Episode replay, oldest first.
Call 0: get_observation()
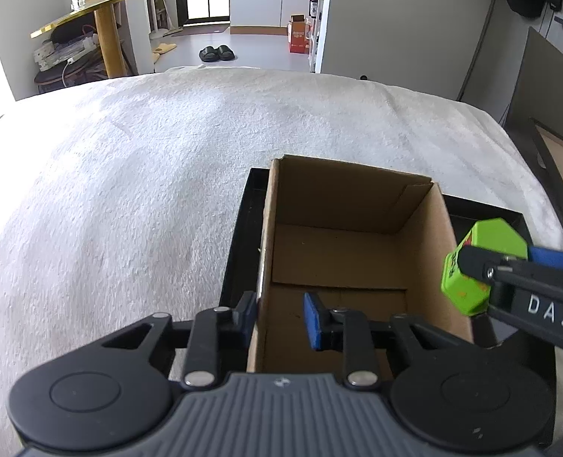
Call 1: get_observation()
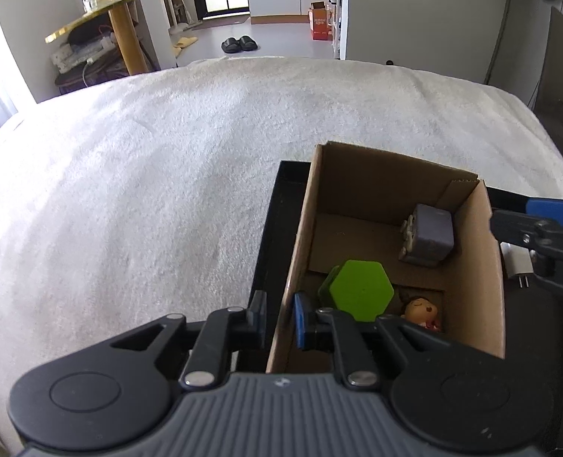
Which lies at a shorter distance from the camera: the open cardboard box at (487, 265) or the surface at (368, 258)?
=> The open cardboard box at (487, 265).
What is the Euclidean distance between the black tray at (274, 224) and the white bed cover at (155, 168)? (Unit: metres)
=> It comes to 0.213 m.
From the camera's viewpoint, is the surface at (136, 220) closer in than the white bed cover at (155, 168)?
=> yes
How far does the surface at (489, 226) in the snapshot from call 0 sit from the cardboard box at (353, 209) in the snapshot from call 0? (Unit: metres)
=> roughly 0.145 m
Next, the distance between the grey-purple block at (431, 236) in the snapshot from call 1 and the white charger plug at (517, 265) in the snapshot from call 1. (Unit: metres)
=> About 0.141 m, straight-line.
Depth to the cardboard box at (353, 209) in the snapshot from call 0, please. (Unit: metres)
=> About 0.272 m.
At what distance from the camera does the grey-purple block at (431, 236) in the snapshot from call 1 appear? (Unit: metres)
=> 0.220 m.
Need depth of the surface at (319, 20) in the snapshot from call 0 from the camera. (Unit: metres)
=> Roughly 1.320 m from the viewpoint.
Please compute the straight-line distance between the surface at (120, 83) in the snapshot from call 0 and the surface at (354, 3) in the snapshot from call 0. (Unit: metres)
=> Just about 1.211 m.
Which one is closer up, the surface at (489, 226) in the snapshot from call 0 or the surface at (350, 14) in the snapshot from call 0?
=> The surface at (489, 226) in the snapshot from call 0 is in front.
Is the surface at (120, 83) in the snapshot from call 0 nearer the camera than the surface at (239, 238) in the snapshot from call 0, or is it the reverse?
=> The surface at (239, 238) in the snapshot from call 0 is closer to the camera.
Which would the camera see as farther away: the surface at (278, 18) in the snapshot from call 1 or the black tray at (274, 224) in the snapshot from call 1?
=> The surface at (278, 18) in the snapshot from call 1 lies farther out.
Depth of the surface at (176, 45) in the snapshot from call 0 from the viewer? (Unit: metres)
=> 1.986 m from the camera.
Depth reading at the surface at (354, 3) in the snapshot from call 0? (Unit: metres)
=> Looks like 1.045 m.
